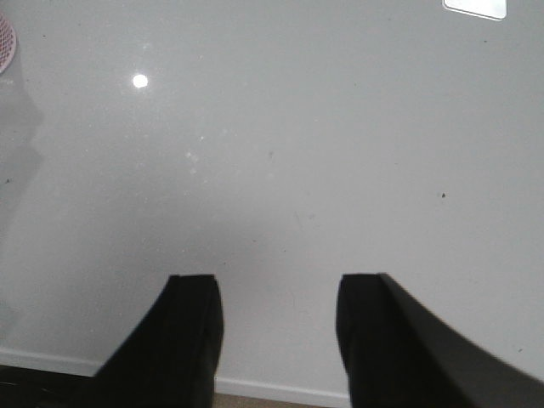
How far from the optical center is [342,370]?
0.996ft

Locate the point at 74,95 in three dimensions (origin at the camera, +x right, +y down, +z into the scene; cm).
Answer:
(-15.9, -8.0, 34.4)

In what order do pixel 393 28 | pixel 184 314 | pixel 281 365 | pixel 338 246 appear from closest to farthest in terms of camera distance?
pixel 184 314 → pixel 281 365 → pixel 338 246 → pixel 393 28

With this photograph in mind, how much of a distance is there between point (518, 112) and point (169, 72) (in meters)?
0.32

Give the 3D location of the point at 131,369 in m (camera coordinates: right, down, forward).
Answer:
(-0.024, 0.031, 0.075)

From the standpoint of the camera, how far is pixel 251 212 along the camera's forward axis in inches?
13.10

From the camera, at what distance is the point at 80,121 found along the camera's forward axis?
0.34 metres

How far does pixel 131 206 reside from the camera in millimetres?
322

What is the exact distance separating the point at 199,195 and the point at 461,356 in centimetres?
27.4

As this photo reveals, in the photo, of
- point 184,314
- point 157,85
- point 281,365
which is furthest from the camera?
point 157,85

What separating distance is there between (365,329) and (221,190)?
0.831 ft

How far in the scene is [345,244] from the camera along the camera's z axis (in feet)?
1.10

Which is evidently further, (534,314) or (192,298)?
(534,314)

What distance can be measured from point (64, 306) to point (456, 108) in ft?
1.19

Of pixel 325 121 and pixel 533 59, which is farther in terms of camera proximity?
pixel 533 59

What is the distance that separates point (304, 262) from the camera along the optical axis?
0.33 m

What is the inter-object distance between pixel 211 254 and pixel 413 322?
248 mm

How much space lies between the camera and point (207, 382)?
9.0 centimetres

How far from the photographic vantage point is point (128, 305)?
30.1 cm

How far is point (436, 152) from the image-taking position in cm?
37.1

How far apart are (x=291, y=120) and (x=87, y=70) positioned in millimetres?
175

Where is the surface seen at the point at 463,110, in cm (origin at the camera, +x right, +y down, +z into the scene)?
(17.9, -7.7, 38.8)
